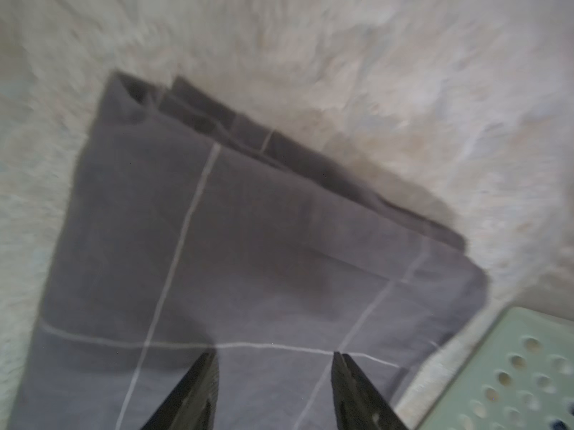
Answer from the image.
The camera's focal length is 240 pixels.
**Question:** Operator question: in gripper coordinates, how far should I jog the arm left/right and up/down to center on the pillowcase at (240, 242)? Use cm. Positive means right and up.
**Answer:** [-1.6, 3.8]

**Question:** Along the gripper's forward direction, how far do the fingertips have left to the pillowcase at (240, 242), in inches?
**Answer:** 0.7

